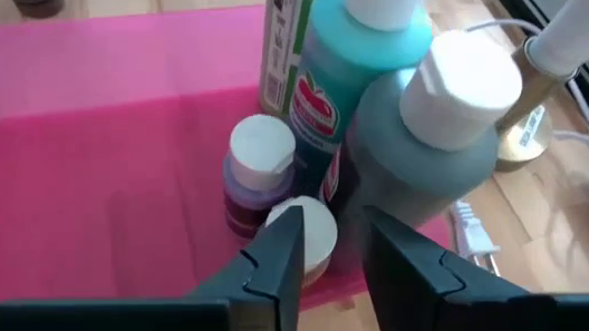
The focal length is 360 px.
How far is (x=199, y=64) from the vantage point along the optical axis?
25.8 cm

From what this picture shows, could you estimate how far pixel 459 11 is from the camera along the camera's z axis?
367 millimetres

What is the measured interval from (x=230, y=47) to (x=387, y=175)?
0.595 feet

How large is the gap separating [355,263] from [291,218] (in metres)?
0.098

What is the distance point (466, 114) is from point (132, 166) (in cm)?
21.5

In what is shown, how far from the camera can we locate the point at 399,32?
12.8 cm

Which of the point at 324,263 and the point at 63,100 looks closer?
the point at 324,263

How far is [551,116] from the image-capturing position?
0.316 m

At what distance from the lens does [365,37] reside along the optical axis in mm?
128

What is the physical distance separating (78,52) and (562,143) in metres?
0.375

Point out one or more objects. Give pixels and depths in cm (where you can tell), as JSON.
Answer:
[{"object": "small white-capped bottle", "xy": [307, 230]}, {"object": "grey-green bottle", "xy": [418, 155], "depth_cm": 10.7}, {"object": "purple bottle", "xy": [257, 176], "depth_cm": 14.7}, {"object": "teal bottle", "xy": [328, 70], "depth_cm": 14.0}]

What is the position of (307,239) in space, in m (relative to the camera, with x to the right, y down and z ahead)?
(0.005, 0.027, 0.132)

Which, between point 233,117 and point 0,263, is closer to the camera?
point 0,263

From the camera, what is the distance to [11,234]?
21.4 cm

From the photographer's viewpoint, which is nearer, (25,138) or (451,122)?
(451,122)

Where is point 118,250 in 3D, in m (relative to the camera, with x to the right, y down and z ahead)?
(-0.104, 0.050, 0.218)

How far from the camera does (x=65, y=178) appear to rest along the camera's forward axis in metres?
0.233

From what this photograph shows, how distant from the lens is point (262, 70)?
0.791ft
